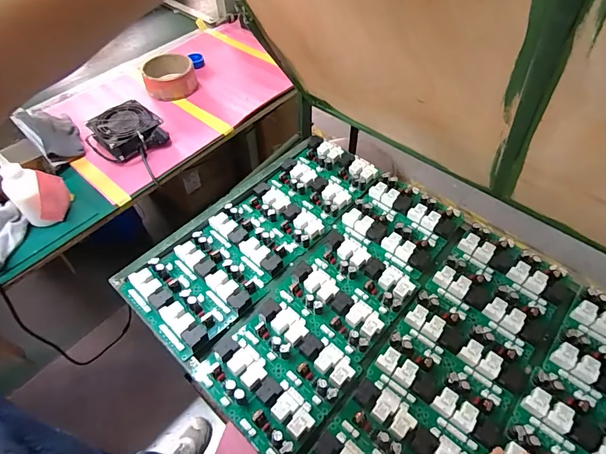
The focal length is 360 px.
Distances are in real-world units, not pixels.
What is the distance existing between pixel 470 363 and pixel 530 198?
0.869ft

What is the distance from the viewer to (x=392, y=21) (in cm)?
36.7

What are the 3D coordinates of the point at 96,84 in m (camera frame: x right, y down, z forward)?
(-0.510, -0.352, 0.899)

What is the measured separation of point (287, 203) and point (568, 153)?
487mm

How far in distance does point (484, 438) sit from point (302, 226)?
0.440 m

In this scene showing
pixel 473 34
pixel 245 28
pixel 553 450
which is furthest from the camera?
pixel 245 28

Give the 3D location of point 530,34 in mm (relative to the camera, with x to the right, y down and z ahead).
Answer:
(170, -143, 272)

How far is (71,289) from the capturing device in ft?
4.547

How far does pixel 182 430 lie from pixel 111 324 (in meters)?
0.480

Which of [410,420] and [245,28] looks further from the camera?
[245,28]

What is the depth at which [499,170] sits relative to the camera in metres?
0.516

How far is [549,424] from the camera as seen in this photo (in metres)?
0.504

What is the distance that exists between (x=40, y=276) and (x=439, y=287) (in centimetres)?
140.2

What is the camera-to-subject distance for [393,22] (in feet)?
1.195

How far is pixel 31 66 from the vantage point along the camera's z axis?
0.227 meters

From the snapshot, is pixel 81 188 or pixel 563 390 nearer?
pixel 563 390

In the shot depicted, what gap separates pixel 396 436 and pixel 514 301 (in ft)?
0.985

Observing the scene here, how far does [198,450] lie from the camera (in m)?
1.053

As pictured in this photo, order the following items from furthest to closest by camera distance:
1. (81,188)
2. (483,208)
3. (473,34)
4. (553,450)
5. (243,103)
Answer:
(483,208) → (243,103) → (81,188) → (553,450) → (473,34)

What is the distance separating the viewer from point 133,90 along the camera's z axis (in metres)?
0.903

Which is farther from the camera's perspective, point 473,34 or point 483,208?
point 483,208

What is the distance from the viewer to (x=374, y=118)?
0.651 meters

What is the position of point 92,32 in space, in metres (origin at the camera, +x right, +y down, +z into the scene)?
(-0.138, -0.127, 0.238)
